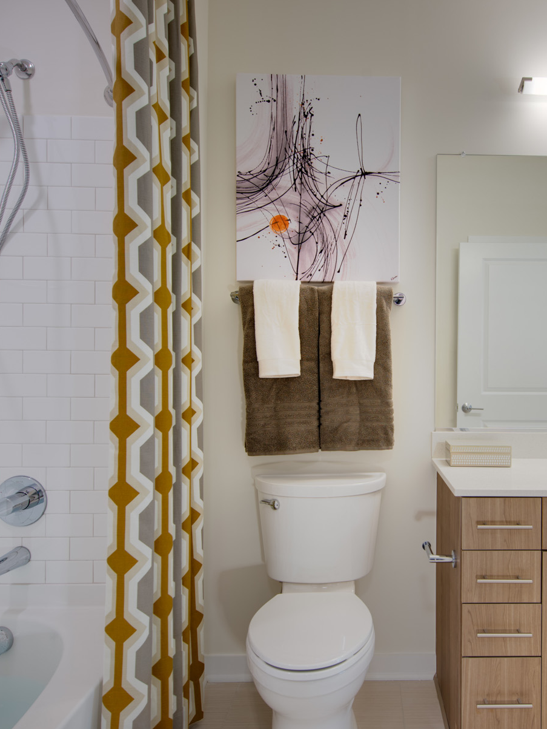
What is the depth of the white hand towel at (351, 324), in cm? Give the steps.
Edge pixels: (354, 281), (353, 380)
Real size: about 34.2 cm
Apparent size = sqrt((354 - 353)^2 + (380 - 281)^2) = 99 px
Focal length: about 490 px
Distance from the camera = focal length * real size / apparent size = 490 * 34.2 / 99 = 169.3 cm
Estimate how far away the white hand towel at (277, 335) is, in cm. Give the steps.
Edge pixels: (277, 279), (276, 377)
Real size: about 33.7 cm
Apparent size = sqrt((277 - 276)^2 + (377 - 279)^2) = 98 px
Distance from the camera = focal length * real size / apparent size = 490 * 33.7 / 98 = 168.5 cm
